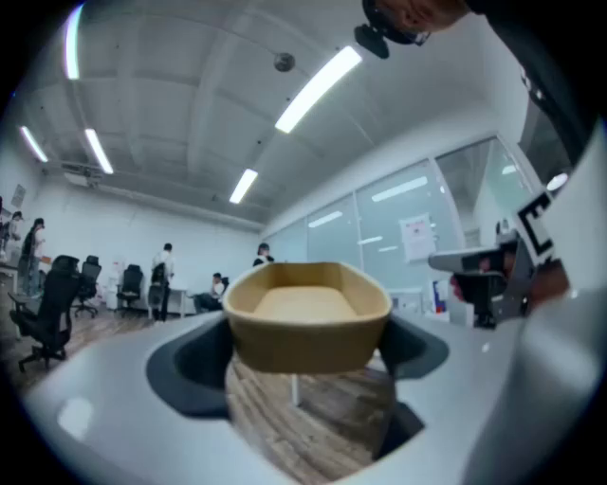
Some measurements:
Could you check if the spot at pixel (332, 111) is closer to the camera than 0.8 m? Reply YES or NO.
NO

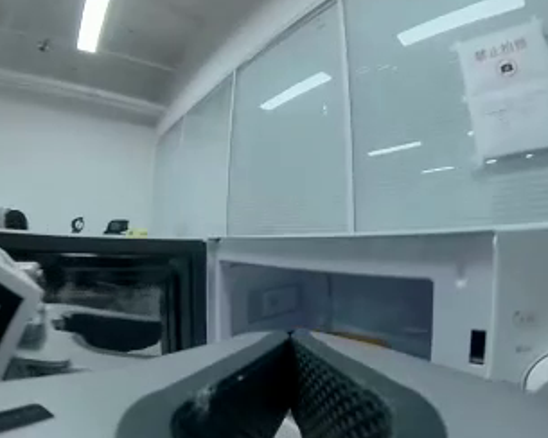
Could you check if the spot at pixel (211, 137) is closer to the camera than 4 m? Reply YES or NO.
YES

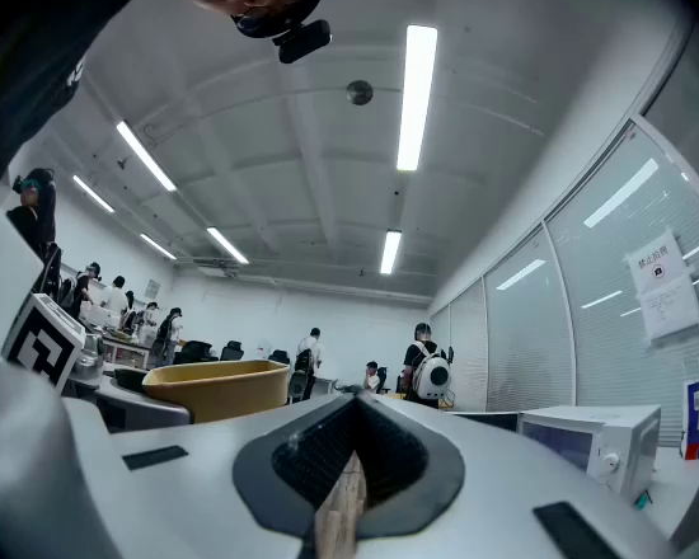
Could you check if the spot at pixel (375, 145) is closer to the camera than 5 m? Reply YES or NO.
YES

